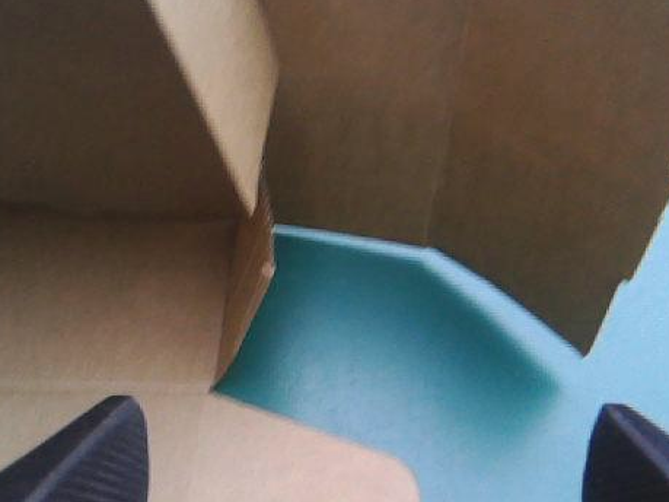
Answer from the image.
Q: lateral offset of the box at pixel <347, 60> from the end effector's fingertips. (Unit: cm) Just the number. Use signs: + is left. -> 0.7
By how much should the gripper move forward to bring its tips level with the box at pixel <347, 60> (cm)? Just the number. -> 20.2
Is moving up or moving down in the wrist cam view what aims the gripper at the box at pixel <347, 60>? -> up
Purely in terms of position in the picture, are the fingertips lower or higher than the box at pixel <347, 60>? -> lower
